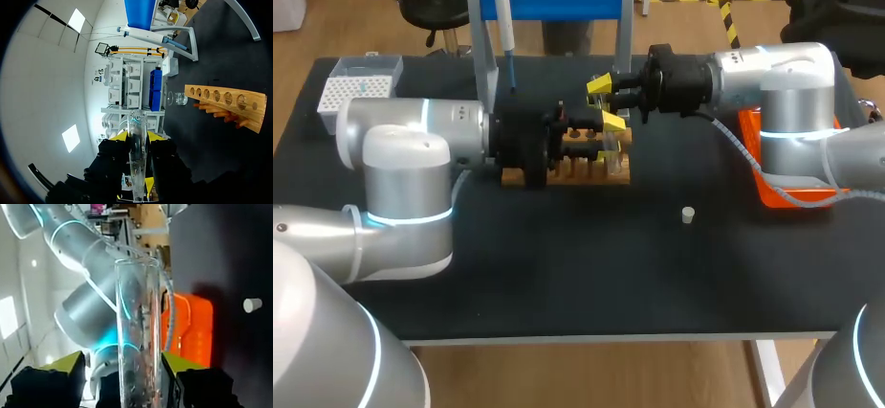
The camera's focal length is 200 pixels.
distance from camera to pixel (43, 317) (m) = 4.5
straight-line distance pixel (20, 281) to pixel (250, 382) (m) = 4.0
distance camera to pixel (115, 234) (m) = 4.5
